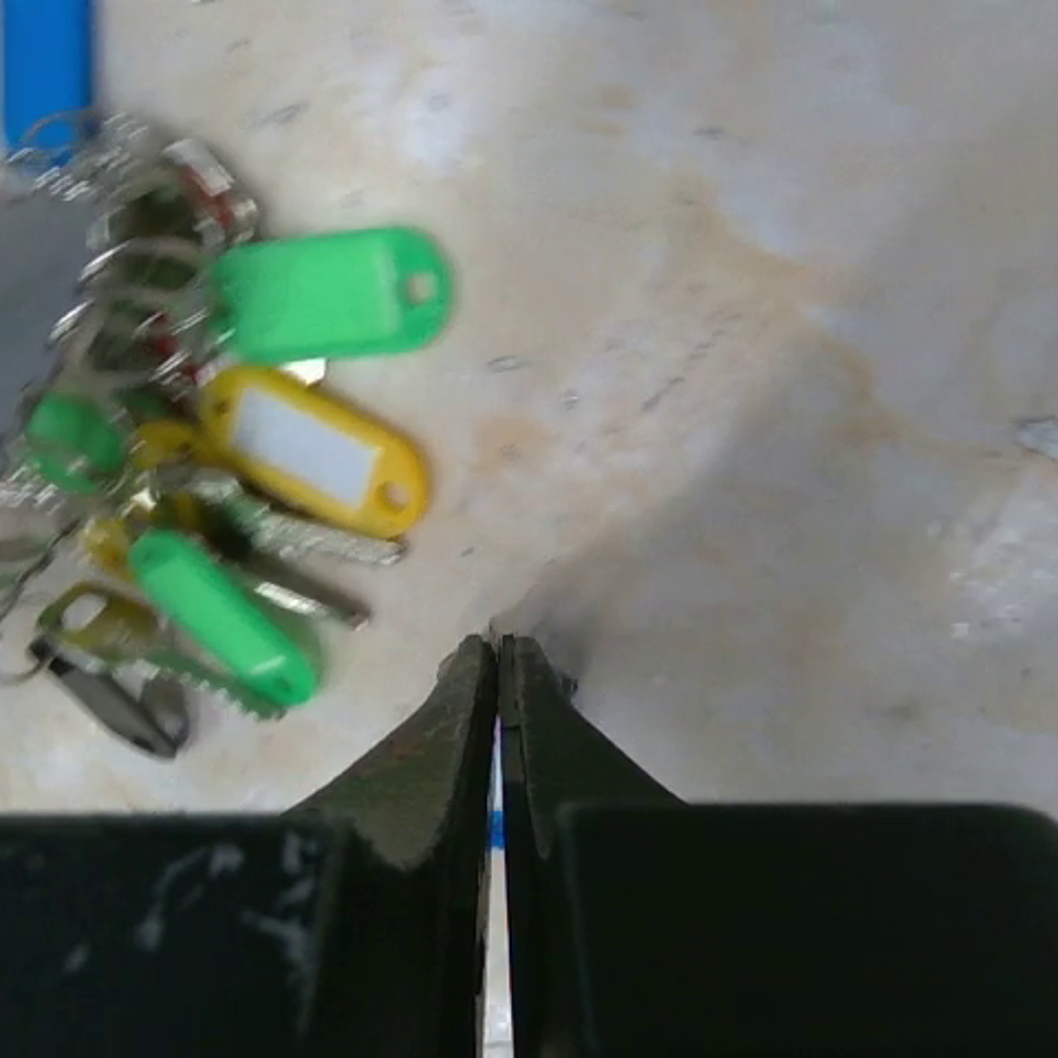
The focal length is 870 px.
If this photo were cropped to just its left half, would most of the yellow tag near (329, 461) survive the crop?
yes
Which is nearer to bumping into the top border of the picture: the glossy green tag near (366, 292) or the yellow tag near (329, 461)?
the glossy green tag
